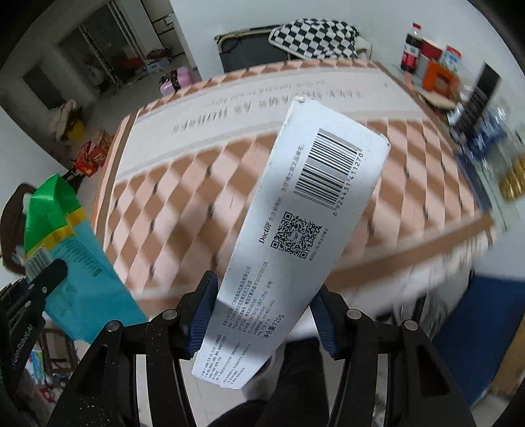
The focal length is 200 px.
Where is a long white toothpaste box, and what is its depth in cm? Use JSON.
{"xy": [321, 174], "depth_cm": 7.7}
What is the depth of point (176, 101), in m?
0.489
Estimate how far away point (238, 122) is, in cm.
40.3
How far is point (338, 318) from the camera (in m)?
0.074
